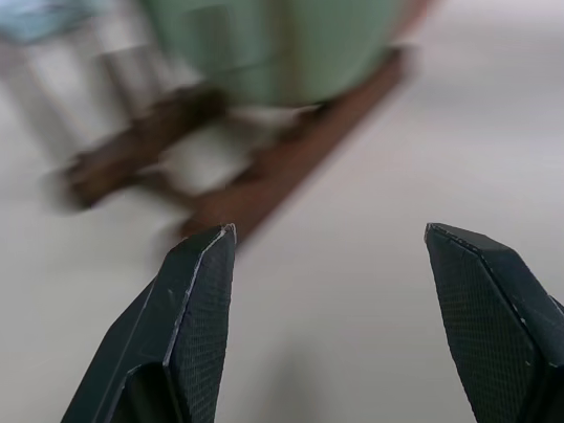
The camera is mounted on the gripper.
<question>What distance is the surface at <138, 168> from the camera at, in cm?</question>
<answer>Approximately 25.5 centimeters.</answer>
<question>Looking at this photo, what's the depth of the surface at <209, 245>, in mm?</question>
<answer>Its depth is about 84 millimeters.</answer>
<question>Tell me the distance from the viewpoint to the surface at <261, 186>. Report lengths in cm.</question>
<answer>Roughly 20.8 centimeters from the viewpoint.</answer>
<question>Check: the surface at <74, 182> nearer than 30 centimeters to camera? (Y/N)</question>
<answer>Y</answer>
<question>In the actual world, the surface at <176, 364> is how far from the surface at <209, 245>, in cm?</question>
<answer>The distance is about 2.7 centimeters.</answer>
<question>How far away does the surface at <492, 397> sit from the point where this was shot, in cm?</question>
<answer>Around 7.1 centimeters.</answer>
